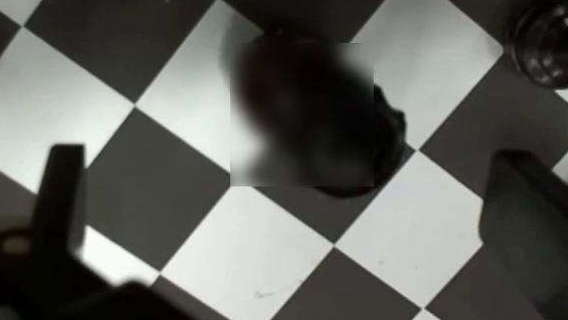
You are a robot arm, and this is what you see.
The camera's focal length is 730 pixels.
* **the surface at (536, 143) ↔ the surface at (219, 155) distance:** 0.099 m
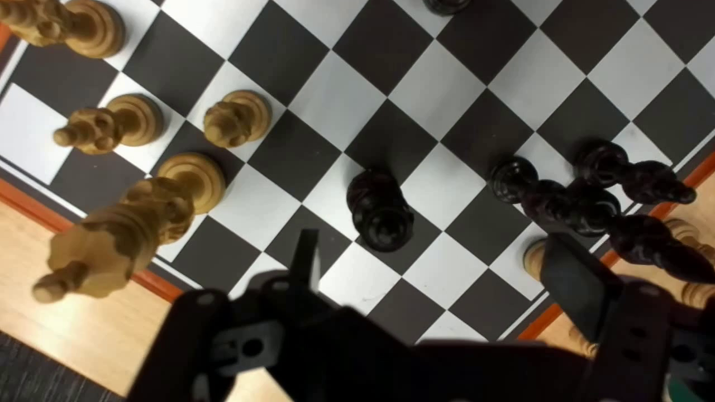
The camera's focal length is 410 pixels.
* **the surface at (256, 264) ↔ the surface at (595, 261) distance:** 0.188 m
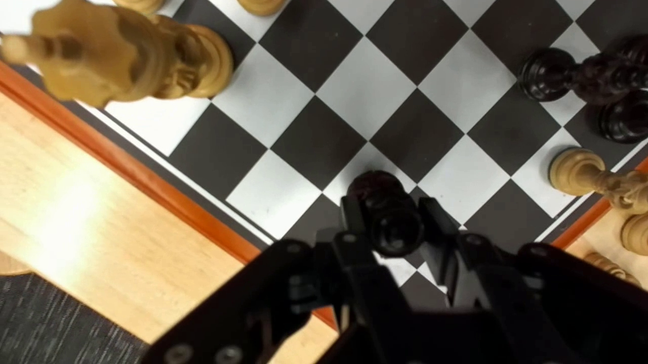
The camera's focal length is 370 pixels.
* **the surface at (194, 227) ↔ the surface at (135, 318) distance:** 0.091 m
